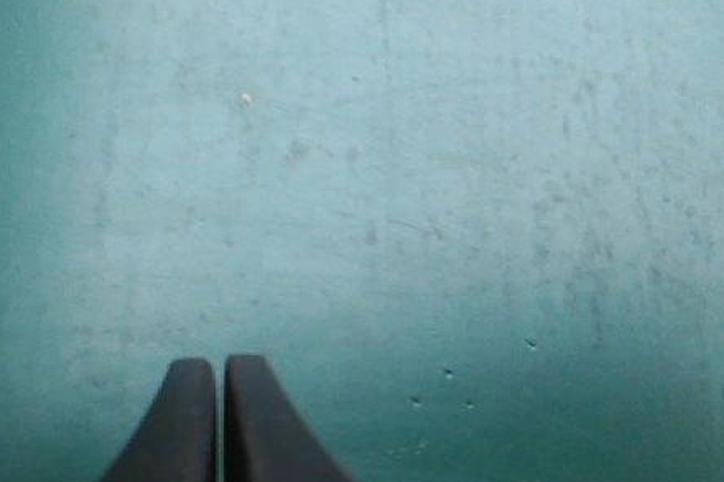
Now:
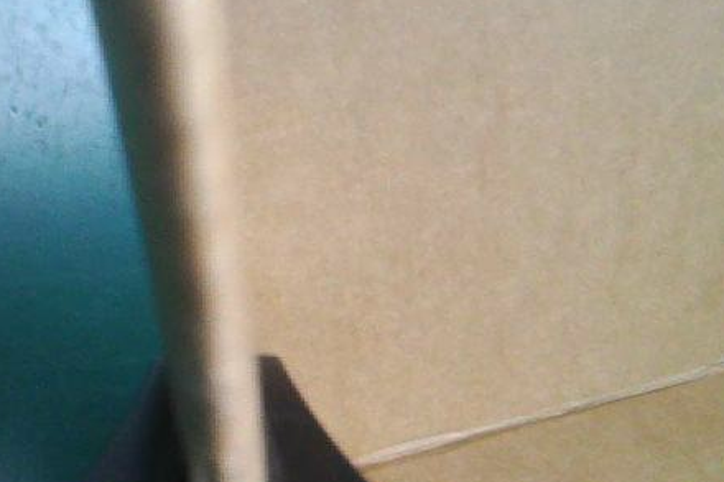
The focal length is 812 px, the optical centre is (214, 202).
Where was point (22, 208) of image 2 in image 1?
[687, 300]
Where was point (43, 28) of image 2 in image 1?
[679, 121]
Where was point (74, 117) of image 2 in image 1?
[717, 208]
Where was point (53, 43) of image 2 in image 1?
[689, 136]
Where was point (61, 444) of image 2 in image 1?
out of view
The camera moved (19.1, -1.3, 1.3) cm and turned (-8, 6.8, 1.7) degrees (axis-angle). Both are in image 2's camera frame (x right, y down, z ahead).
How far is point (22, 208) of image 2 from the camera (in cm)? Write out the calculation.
Match in image 1: (687, 300)
Lens distortion: small
Without the rotation = (687, 300) rotated by (8, -6.8, -1.7) degrees = (564, 172)
Parallax in x = 564 - 22 = 542 px
Pixels from centre = 564 - 214 = 350 px
Depth = (focal length * move right - pixels from centre * move ahead) / parallax = (812 * 19.1 - 350 * 1.3) / 542 = (15509.2 - 455) / 542 = 15054.2 / 542 = 27.8 cm
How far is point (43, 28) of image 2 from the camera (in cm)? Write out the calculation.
Match in image 1: (679, 121)
Lens distortion: small
Without the rotation = (679, 121) rotated by (8, -6.8, -1.7) degrees = (564, 0)
Parallax in x = 564 - 43 = 521 px
Pixels from centre = 564 - 214 = 350 px
Depth = (focal length * move right - pixels from centre * move ahead) / parallax = (812 * 19.1 - 350 * 1.3) / 521 = (15509.2 - 455) / 521 = 15054.2 / 521 = 28.9 cm
